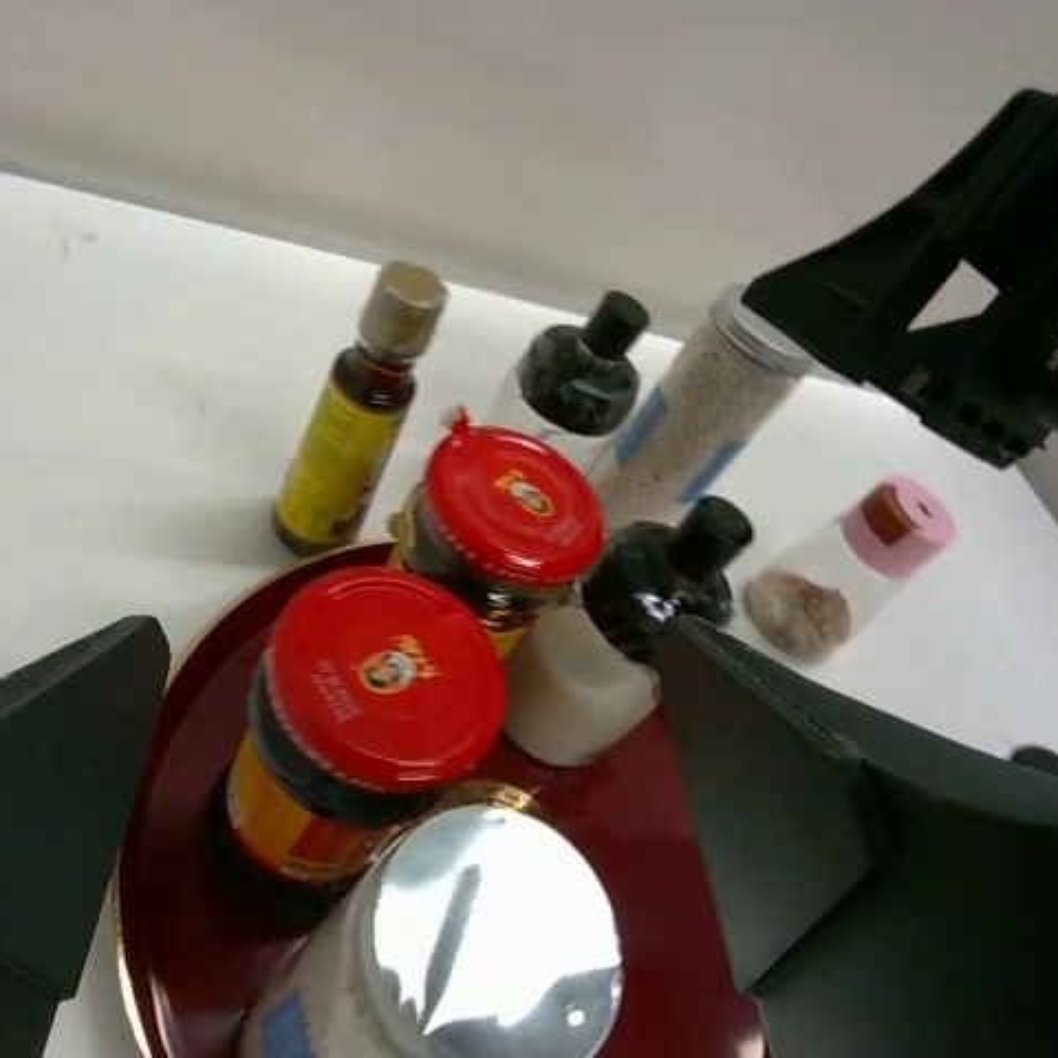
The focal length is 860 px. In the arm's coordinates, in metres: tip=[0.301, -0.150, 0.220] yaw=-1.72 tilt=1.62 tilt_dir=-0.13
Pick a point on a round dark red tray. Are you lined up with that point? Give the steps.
Round dark red tray: pixel (195, 959)
Going straight down, the gripper lands at: (200, 969)
Error right in the picture ≈ -0.001 m
Error up in the picture ≈ 0.003 m
Picture right, in the arm's axes = (cos(yaw), sin(yaw)) = (cos(-1.72), sin(-1.72)) = (-0.149, -0.989)
Picture up, in the arm's axes = (-sin(yaw), cos(yaw)) = (0.989, -0.149)
Move = error right × picture right + error up × picture up = -0.001 × (-0.149, -0.989) + 0.003 × (0.989, -0.149) = (0.003, 0.001) m
Goal = tip + move = (0.301, -0.150) + (0.003, 0.001) = (0.304, -0.149) m
Distance to move = √(0.003² + 0.001²) = 0.003 m
Lined up (within 0.02 m)? 0.003 < 0.02, so yes
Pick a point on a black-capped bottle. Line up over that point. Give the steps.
Black-capped bottle: pixel (567, 395)
Going straight down, the gripper lands at: (200, 969)
Error right in the picture ≈ 0.108 m
Error up in the picture ≈ 0.233 m
Picture right, in the arm's axes = (cos(yaw), sin(yaw)) = (cos(-1.72), sin(-1.72)) = (-0.149, -0.989)
Picture up, in the arm's axes = (-sin(yaw), cos(yaw)) = (0.989, -0.149)
Move = error right × picture right + error up × picture up = 0.108 × (-0.149, -0.989) + 0.233 × (0.989, -0.149) = (0.214, -0.142) m
Goal = tip + move = (0.301, -0.150) + (0.214, -0.142) = (0.515, -0.292) m
Distance to move = √(0.214² + (-0.142)²) = 0.257 m
Lined up before moving (within 0.02 m)? 0.257 ≥ 0.02, so no
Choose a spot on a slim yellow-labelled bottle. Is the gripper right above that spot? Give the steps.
Slim yellow-labelled bottle: pixel (360, 408)
Going straight down, the gripper lands at: (200, 969)
Error right in the picture ≈ 0.012 m
Error up in the picture ≈ 0.187 m
Picture right, in the arm's axes = (cos(yaw), sin(yaw)) = (cos(-1.72), sin(-1.72)) = (-0.149, -0.989)
Picture up, in the arm's axes = (-sin(yaw), cos(yaw)) = (0.989, -0.149)
Move = error right × picture right + error up × picture up = 0.012 × (-0.149, -0.989) + 0.187 × (0.989, -0.149) = (0.183, -0.040) m
Goal = tip + move = (0.301, -0.150) + (0.183, -0.040) = (0.484, -0.190) m
Distance to move = √(0.183² + (-0.040)²) = 0.187 m
Lined up (within 0.02 m)? 0.187 ≥ 0.02, so no
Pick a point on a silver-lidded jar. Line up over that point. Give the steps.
Silver-lidded jar: pixel (474, 946)
Going straight down, the gripper lands at: (200, 969)
Error right in the picture ≈ 0.036 m
Error up in the picture ≈ -0.031 m, ignoring height (the point only appears above the landing spot because of the viewpoint)
Picture right, in the arm's axes = (cos(yaw), sin(yaw)) = (cos(-1.72), sin(-1.72)) = (-0.149, -0.989)
Picture up, in the arm's axes = (-sin(yaw), cos(yaw)) = (0.989, -0.149)
Move = error right × picture right + error up × picture up = 0.036 × (-0.149, -0.989) + (-0.031) × (0.989, -0.149) = (-0.036, -0.031) m
Goal = tip + move = (0.301, -0.150) + (-0.036, -0.031) = (0.265, -0.181) m
Distance to move = √((-0.036)² + (-0.031)²) = 0.048 m
Lined up before moving (within 0.02 m)? 0.048 ≥ 0.02, so no
